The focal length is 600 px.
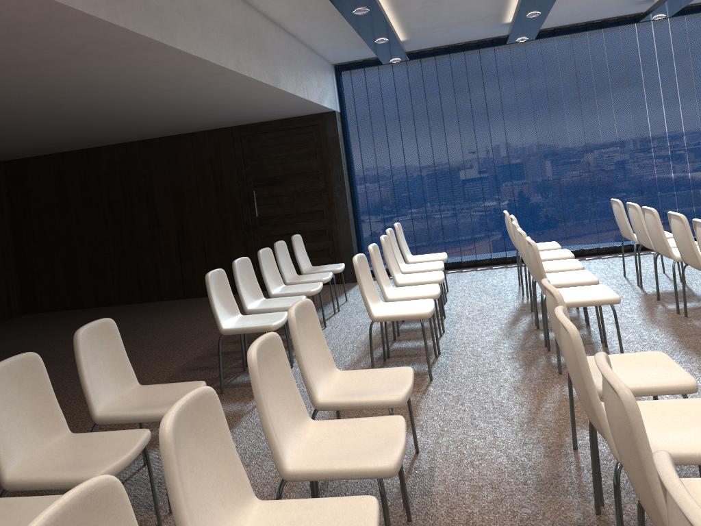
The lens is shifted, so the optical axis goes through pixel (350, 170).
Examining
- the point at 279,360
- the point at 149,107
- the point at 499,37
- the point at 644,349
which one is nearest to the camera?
the point at 279,360

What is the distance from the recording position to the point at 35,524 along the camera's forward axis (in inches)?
46.8

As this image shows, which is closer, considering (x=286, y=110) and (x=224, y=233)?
(x=286, y=110)

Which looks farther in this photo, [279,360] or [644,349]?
[644,349]

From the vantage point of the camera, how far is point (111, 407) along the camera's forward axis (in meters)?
3.13

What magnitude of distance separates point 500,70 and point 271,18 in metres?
3.71

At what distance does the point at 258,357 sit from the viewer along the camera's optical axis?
234 centimetres

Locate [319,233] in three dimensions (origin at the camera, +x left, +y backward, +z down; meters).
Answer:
(0.45, -8.65, 0.92)

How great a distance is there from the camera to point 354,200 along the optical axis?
8716mm

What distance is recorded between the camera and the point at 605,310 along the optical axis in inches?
214

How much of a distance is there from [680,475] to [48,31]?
373 centimetres

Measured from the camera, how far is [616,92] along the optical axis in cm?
803

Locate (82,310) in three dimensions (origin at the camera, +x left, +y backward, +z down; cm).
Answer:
(410, -917, 214)

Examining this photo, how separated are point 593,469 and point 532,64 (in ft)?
21.5

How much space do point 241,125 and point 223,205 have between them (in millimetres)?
1201

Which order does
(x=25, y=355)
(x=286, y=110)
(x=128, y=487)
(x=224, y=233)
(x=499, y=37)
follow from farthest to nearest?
(x=224, y=233), (x=499, y=37), (x=286, y=110), (x=128, y=487), (x=25, y=355)

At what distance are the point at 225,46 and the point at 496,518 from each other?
11.9ft

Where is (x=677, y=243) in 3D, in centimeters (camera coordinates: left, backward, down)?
(-258, -473, 58)

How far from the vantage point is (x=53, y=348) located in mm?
6833

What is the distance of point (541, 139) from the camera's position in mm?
8218

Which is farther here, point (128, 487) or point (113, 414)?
point (128, 487)

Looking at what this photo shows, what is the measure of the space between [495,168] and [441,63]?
5.44 feet

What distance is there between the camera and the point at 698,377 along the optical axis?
3.69m
